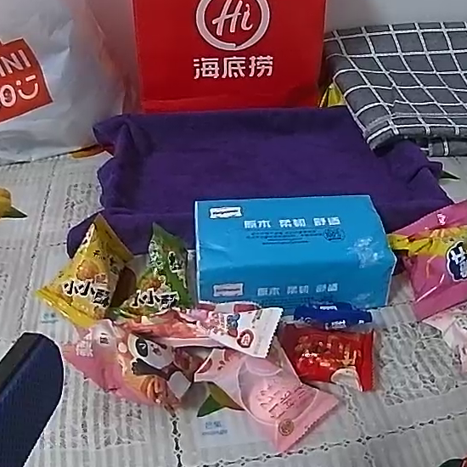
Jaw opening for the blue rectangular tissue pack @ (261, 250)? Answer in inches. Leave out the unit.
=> 3.6
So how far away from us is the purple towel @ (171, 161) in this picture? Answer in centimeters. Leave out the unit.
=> 58.9
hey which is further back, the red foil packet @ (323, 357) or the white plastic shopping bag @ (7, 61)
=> white plastic shopping bag
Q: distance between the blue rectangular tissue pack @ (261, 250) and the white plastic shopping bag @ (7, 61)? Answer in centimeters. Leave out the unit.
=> 35.7
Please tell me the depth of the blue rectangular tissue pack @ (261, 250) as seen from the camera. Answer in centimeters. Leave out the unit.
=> 39.2
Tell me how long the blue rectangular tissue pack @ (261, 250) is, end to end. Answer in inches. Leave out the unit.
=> 5.9
